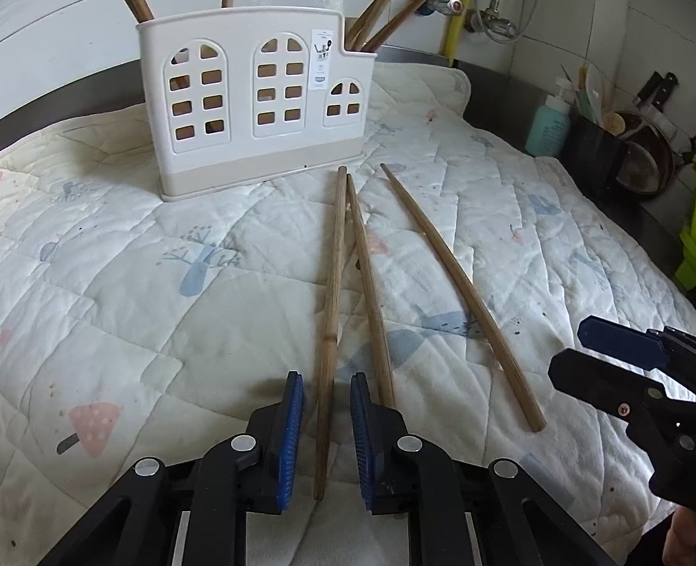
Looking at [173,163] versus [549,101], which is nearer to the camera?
[173,163]

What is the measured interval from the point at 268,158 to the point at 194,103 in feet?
0.250

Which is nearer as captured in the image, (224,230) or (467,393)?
(467,393)

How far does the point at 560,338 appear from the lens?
0.157 m

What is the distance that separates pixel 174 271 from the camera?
0.523ft

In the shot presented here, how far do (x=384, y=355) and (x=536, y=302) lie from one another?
11.3cm

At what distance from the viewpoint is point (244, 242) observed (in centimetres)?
18.3

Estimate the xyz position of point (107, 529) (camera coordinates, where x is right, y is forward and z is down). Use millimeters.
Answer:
(-51, 37, 52)

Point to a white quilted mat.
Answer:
(118, 288)

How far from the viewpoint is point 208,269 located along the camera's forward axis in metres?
0.164

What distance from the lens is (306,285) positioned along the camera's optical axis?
0.163 meters

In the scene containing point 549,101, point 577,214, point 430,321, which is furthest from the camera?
point 549,101

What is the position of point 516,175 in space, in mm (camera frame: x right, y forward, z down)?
(202, 327, -130)

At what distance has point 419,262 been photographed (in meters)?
0.187

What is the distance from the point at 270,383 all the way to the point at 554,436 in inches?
5.26

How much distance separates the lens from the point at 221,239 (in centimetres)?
18.3

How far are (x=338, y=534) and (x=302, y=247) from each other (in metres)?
0.148

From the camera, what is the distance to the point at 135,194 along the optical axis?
0.217 metres
